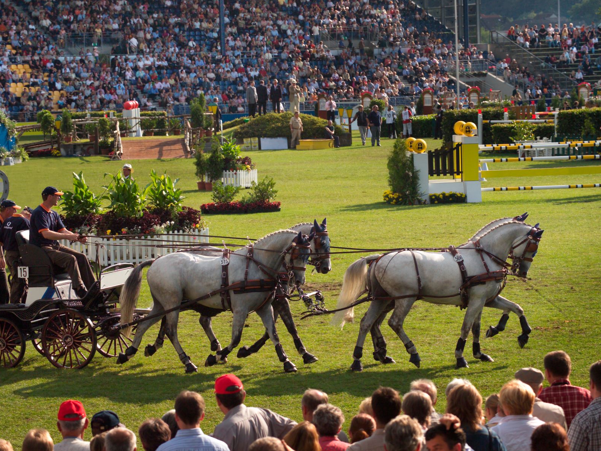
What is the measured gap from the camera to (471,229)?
32674 mm

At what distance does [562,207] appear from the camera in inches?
1521

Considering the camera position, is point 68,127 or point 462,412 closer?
point 462,412

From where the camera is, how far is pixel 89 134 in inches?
2717

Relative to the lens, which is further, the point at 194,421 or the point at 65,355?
the point at 65,355

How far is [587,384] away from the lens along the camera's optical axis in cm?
1568

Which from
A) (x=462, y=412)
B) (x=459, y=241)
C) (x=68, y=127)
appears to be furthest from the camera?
(x=68, y=127)

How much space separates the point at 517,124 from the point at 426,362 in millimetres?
42792

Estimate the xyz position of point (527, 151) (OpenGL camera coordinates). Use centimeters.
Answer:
(785, 255, -5725)

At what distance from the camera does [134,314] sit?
19.2m

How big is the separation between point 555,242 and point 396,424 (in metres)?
22.6

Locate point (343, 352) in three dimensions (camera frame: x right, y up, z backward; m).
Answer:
(0.49, -1.46, -19.05)

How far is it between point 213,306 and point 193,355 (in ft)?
3.04

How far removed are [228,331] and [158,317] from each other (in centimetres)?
303

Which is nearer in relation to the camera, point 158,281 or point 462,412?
point 462,412

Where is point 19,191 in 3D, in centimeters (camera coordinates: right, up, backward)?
(-759, 93, -4471)

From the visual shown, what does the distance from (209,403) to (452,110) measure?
5167 centimetres

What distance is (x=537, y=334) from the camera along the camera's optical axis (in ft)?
64.0

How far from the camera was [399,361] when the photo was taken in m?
18.1

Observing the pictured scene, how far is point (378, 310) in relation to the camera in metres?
17.8

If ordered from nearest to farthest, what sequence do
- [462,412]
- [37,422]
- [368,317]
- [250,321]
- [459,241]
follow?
[462,412], [37,422], [368,317], [250,321], [459,241]

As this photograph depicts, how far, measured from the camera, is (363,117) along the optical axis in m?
69.1

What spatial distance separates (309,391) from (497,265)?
786 centimetres
